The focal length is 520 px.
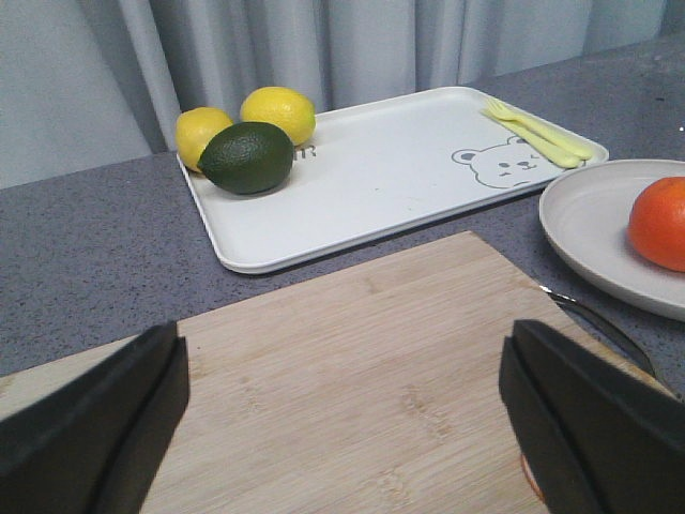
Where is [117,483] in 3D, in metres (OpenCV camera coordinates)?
(-0.035, 0.039, 0.082)

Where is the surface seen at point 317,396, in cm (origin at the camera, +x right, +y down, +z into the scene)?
(-1.4, 8.6, 27.9)

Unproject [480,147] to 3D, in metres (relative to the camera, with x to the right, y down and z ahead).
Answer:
(0.143, -0.090, 0.552)

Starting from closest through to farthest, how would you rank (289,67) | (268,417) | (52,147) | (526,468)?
(526,468) → (268,417) → (52,147) → (289,67)

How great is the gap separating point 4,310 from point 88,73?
0.862ft

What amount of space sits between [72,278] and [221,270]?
11.6 cm

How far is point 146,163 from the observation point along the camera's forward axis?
1.902 feet

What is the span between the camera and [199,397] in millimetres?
283

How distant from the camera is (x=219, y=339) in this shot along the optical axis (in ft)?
1.046

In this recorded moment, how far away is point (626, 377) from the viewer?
8.5 cm

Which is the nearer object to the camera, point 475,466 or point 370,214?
point 475,466

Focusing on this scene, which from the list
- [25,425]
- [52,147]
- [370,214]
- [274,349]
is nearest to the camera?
[25,425]

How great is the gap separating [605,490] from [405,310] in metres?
0.250

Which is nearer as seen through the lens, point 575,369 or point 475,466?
point 575,369

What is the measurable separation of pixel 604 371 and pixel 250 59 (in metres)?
0.629

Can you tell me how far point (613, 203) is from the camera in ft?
1.428

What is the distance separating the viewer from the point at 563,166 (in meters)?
0.497

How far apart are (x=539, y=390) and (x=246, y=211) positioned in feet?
1.295

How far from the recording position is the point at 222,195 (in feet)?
1.642

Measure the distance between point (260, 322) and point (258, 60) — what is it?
1.389ft

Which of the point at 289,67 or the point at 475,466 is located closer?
the point at 475,466

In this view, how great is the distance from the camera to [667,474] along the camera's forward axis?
6.7 centimetres

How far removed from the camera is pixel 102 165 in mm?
583
